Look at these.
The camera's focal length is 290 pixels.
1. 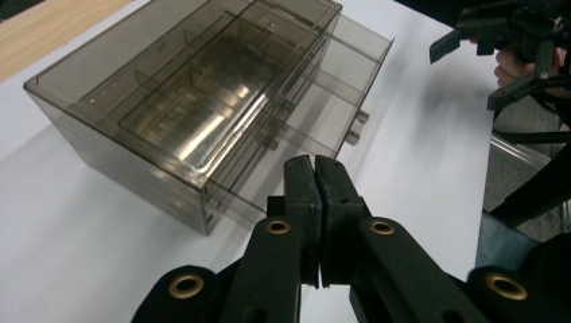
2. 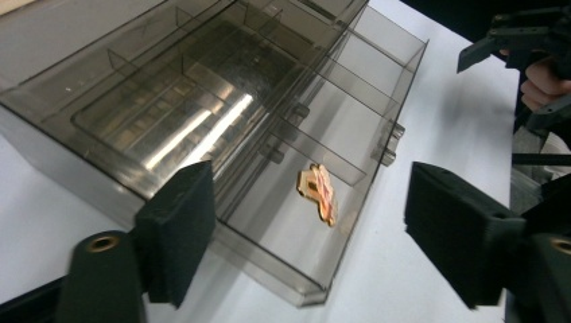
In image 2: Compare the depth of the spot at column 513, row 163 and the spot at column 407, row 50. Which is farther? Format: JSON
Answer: {"result": "spot at column 513, row 163"}
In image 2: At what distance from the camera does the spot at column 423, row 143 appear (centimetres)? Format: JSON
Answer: {"result_cm": 32.8}
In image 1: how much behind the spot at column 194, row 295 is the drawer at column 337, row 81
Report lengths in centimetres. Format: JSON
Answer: {"result_cm": 20.4}
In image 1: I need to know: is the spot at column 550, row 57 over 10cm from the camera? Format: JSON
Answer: {"result": true}
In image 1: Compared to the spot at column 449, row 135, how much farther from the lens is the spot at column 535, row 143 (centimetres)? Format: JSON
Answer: {"result_cm": 92.3}
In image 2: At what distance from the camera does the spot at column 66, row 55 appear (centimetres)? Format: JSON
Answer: {"result_cm": 17.3}
